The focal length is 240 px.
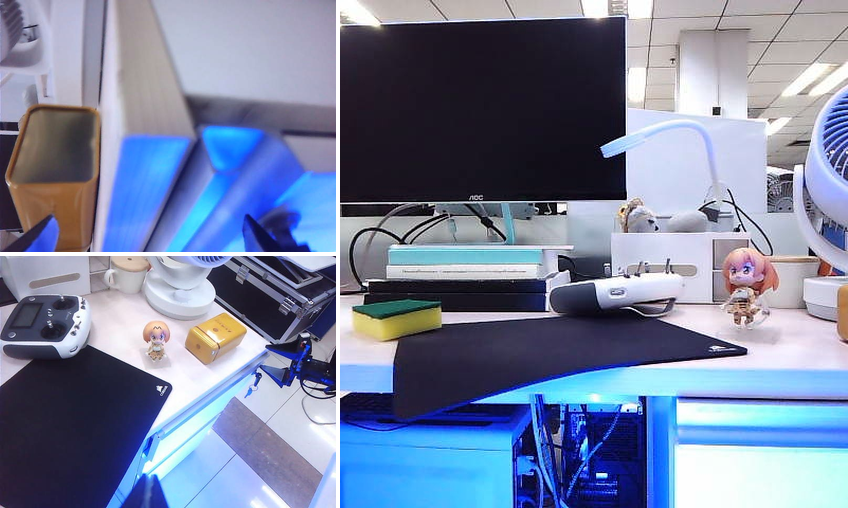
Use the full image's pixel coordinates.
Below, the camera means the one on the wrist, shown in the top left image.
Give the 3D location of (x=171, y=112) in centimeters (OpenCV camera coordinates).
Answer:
(0.0, -0.4, 8.3)

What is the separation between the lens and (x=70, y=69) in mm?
254

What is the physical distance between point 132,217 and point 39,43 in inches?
12.36

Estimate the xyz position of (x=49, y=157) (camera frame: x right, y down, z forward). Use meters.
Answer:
(-0.091, 0.024, 0.179)

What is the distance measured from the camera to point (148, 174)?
0.282 feet

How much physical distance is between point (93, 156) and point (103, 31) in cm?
13.4

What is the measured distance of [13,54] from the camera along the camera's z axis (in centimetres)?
37.3

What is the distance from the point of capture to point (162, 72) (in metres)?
0.100

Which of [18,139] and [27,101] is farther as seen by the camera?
[27,101]

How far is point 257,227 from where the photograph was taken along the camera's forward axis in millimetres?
84

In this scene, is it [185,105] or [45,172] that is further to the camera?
[45,172]

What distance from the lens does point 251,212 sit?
106mm

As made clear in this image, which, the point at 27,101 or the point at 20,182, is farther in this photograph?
the point at 27,101

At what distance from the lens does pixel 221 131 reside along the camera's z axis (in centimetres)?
8.6

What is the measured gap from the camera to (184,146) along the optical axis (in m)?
0.080

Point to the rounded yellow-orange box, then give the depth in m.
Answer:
[55, 174], 0.172 m

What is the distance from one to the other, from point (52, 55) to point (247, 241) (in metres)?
0.243
